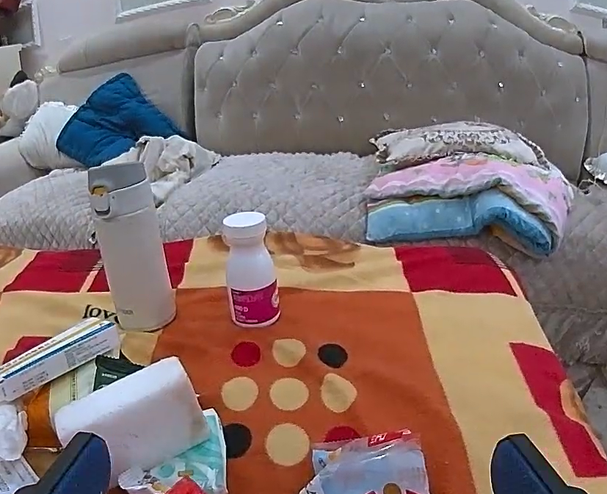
What distance is the spot at 572,203 from the camera at? Round it. Write numbers in words.
Forty-one inches.
Estimate how far from the lens the spot at 373,234 is. Round it. Write numbers in words.
Forty-one inches.
delta depth the spot at 152,33 vs the spot at 337,196? Round it. Write numbers in words.
Twenty-three inches.
If I drew a straight line from the spot at 572,203 to the spot at 199,436, how long would it be? Round it. Write numbers in words.
Forty-four inches.
